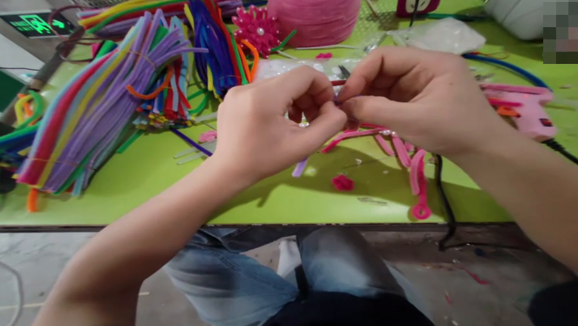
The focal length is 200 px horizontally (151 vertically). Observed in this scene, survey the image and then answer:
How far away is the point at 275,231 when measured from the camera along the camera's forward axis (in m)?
0.421

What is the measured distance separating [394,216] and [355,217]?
1.58 inches

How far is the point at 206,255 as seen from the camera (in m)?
0.378

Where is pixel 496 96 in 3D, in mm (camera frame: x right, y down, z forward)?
(267, -112, 281)

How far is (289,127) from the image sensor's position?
0.143m

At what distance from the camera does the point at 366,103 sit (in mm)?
133

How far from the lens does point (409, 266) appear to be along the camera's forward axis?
33.77 inches

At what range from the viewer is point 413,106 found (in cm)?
13.1

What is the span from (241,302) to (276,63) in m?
0.560

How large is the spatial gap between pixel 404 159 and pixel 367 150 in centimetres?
4.4

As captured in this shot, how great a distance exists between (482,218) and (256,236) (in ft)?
1.163

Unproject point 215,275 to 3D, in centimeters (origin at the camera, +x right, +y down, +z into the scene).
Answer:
(-14.4, 29.0, 36.7)

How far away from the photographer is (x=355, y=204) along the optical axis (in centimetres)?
21.8

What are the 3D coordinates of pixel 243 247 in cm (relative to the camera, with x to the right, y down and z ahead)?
(-9.7, 23.6, 40.6)

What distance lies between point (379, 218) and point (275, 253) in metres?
0.852

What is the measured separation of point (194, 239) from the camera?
0.386 metres

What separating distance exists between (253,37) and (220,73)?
4.90 inches

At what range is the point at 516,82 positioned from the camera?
328 mm
